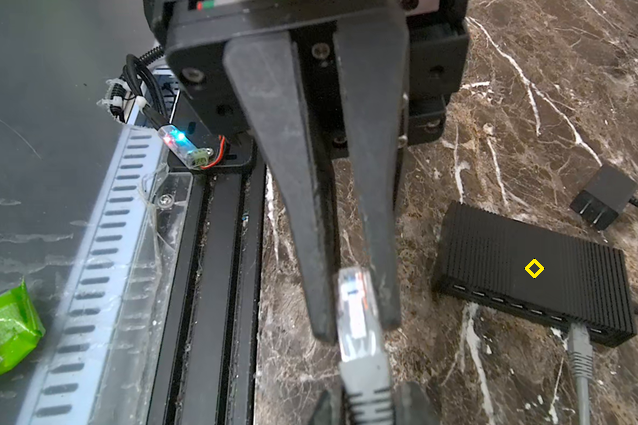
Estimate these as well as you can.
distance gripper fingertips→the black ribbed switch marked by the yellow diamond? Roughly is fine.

The black ribbed switch marked by the yellow diamond is located 22 cm from the end effector's fingertips.

